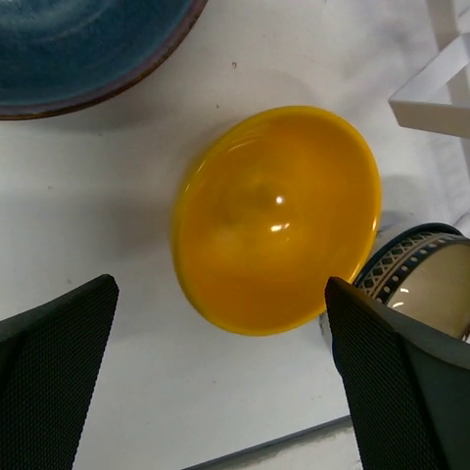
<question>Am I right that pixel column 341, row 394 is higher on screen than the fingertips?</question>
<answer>No.</answer>
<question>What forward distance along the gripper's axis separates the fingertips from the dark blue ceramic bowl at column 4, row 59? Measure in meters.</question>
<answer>0.055 meters.</answer>
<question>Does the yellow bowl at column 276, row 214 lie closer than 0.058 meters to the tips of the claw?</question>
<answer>No.</answer>
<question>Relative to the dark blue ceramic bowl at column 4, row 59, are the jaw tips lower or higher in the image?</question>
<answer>Lower.</answer>
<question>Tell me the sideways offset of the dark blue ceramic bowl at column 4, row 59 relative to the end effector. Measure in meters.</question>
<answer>Left: 0.078 meters.</answer>
